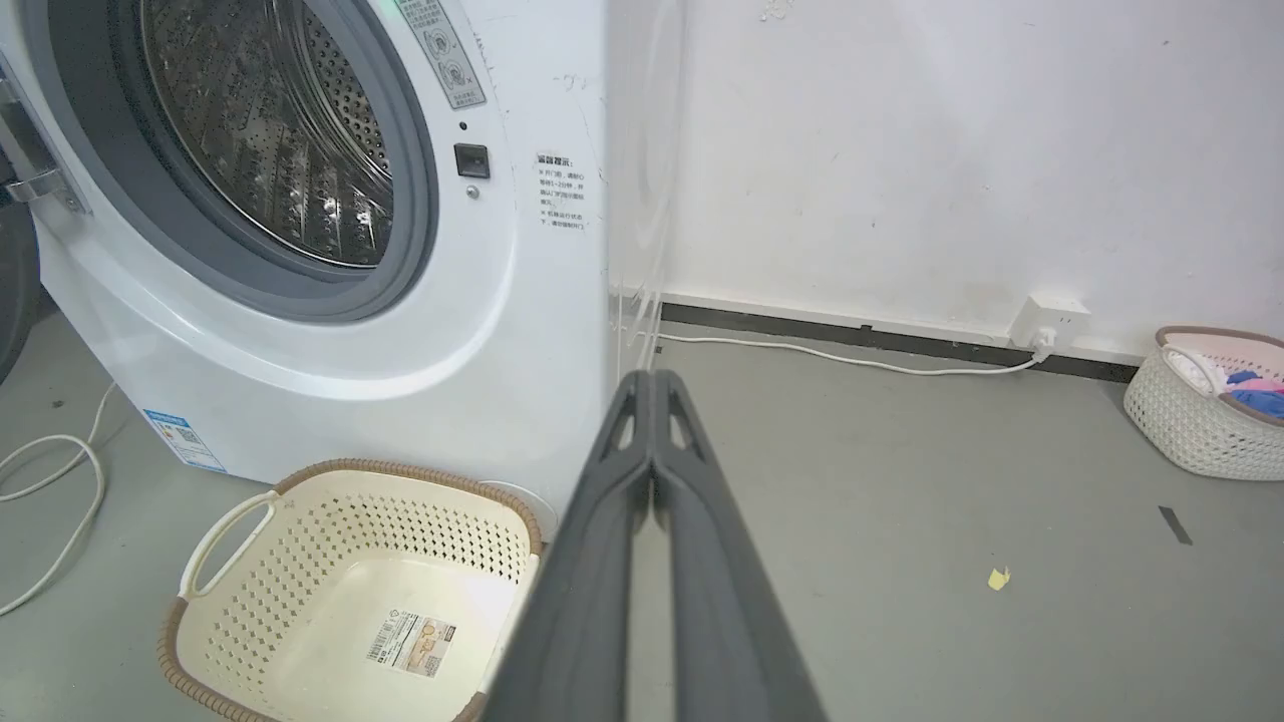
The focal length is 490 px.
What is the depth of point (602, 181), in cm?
30.6
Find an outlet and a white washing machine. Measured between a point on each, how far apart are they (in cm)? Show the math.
Outlet: at (1049, 312), depth ≈ 81.7 cm
White washing machine: at (345, 184), depth ≈ 60.6 cm
Gap across the image ≈ 107.6 cm
Depth gap = 81.7 - 60.6 = 21.1 cm
Straight-line distance = √(gap across the image² + depth gap²) = √(107.6² + 21.1²) = 109.6 cm
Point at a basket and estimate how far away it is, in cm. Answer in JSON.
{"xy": [345, 625], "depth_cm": 53.3}
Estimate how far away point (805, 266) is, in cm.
87.3
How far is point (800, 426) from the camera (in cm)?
79.9
